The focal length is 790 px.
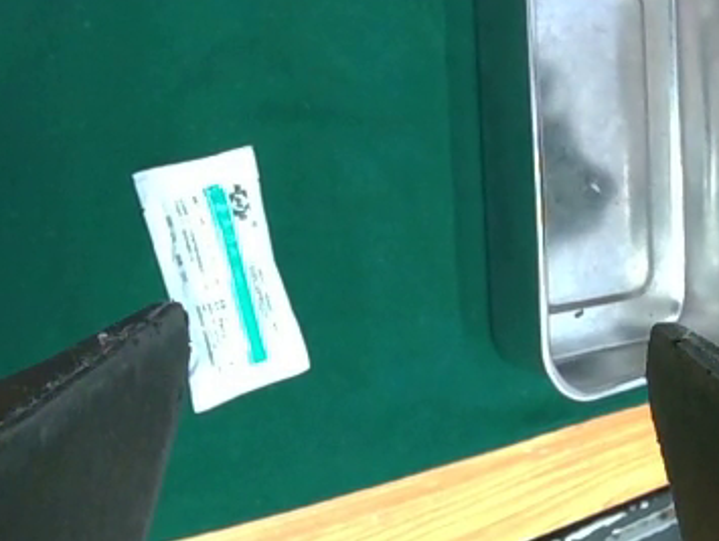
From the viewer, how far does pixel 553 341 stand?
0.400 m

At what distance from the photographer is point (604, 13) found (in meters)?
0.405

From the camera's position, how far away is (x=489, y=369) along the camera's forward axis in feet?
1.243

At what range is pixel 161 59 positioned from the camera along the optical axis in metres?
0.293

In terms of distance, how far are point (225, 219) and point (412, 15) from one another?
125mm

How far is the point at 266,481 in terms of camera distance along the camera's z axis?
1.059 ft

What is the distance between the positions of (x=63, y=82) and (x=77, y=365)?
19.2 centimetres

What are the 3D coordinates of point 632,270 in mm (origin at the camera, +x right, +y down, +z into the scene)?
(151, 0, 428)

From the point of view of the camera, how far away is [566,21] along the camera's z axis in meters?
0.392

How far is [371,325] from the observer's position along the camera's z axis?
1.131 ft

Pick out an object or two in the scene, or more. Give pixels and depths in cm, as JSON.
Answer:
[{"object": "tray", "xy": [643, 209], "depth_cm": 42.9}, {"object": "packet", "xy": [225, 274], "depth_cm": 31.0}]

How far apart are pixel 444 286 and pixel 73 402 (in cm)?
26.9

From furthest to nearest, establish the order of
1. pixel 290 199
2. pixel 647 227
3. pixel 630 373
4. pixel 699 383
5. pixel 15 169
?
1. pixel 647 227
2. pixel 630 373
3. pixel 290 199
4. pixel 15 169
5. pixel 699 383

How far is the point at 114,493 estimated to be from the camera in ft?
0.395

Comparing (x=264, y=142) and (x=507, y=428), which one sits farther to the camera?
(x=507, y=428)

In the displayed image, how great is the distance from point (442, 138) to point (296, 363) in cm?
12.1

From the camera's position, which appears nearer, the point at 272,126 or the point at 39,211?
the point at 39,211

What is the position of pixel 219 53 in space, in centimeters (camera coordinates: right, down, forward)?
(-5.3, -8.3, 30.4)
